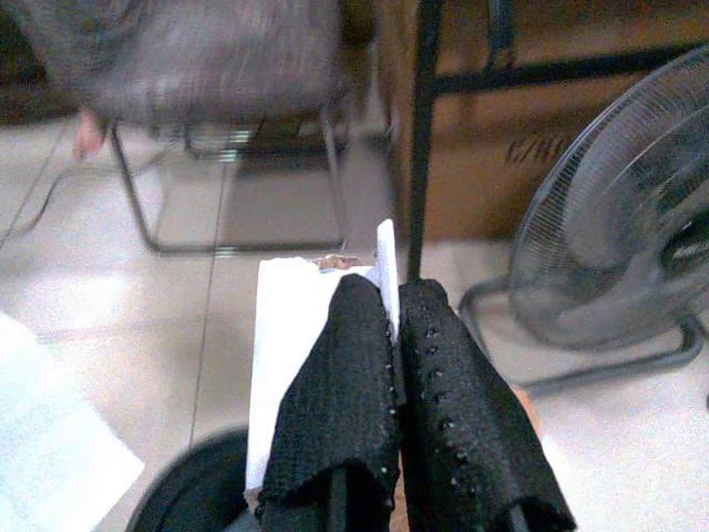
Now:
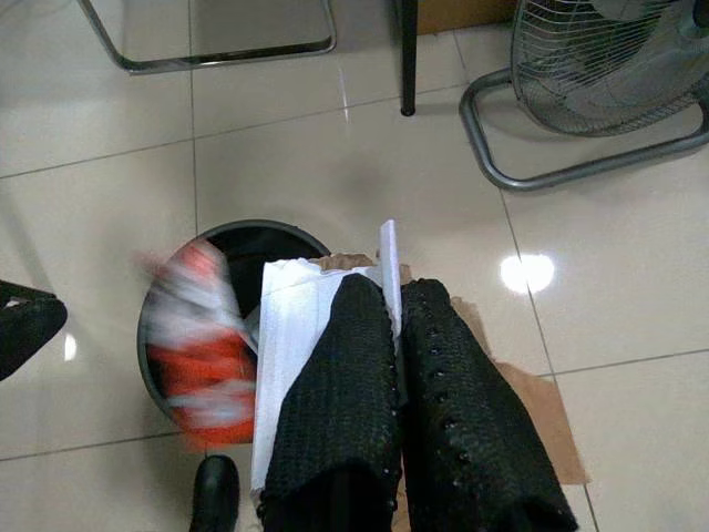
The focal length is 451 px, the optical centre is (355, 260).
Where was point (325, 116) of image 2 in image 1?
hidden
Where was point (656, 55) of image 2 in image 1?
[631, 293]
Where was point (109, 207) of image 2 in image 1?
[110, 384]
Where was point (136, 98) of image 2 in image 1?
[158, 279]
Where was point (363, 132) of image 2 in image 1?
hidden
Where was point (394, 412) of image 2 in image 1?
on the gripper
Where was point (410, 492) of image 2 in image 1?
on the gripper
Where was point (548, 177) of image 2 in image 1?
[545, 384]
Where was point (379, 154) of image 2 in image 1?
hidden
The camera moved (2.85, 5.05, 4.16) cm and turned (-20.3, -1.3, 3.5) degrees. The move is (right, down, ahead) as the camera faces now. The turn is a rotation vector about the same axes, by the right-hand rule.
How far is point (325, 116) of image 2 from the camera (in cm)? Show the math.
Match in image 1: hidden, so can't triangulate
Depth ≈ 85.8 cm
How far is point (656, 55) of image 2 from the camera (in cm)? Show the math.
Match in image 1: (631, 293)
Lens distortion: small
Without the rotation = (631, 293) rotated by (20.3, 1.3, -3.5) degrees = (655, 110)
Shift in y = 110 - 55 = 55 px
Pixels from centre = 110 - 260 = -150 px
Depth = (focal length * move down - pixels from centre * move ahead) / shift = (451 * 5.05 - (-150) * 4.16) / 55 = (2277.55 - (-624)) / 55 = 2901.55 / 55 = 52.8 cm
